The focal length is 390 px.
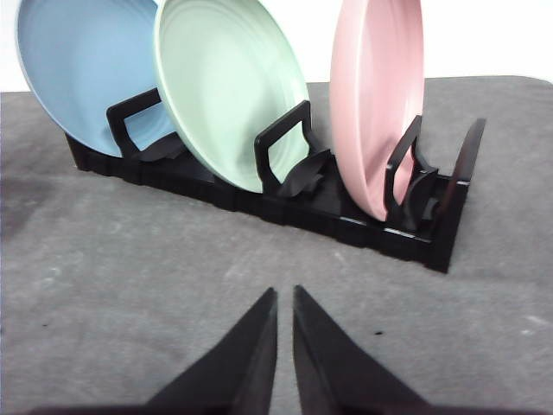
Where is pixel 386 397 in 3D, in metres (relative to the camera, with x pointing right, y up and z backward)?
(0.018, -0.034, -0.069)

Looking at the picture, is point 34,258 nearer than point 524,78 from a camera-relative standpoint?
Yes

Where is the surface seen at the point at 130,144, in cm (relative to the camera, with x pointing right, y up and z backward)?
(-16.1, 6.4, -40.9)

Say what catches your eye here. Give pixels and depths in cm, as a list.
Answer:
- pink plate [376,96]: 34.3 cm

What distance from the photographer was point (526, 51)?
0.638m

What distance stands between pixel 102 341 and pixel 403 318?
19.5 cm

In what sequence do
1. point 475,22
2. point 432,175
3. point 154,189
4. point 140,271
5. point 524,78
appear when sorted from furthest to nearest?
point 524,78 → point 475,22 → point 154,189 → point 432,175 → point 140,271

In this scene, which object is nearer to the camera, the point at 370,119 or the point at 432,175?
the point at 370,119

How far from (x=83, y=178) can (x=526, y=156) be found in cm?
49.3

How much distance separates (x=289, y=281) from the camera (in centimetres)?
29.1

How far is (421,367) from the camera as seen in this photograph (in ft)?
0.754

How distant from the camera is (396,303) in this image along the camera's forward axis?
0.271m

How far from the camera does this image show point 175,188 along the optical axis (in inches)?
15.57

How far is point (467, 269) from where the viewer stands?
0.973 ft

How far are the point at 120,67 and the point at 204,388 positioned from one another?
45.0 cm

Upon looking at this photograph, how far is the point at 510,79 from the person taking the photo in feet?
2.219

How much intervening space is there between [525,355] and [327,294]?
0.409 ft

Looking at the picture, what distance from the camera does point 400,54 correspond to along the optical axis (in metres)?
0.356
